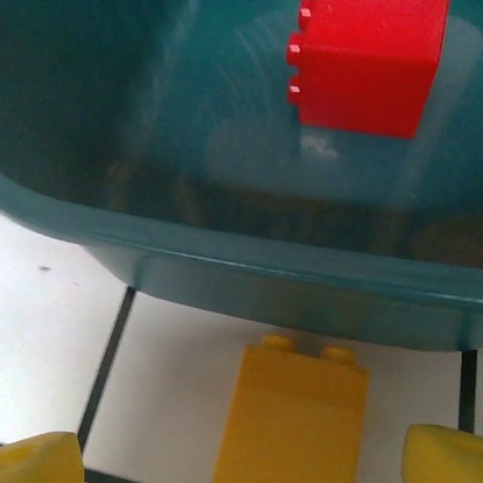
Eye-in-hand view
The orange-yellow lego seen at (291, 435) lies, in relation to the red lego seen at (366, 64), on the left side of it in the image.
In image terms, the vertical direction the red lego seen at (366, 64) must move to reach the orange-yellow lego seen at (291, 435) is down.
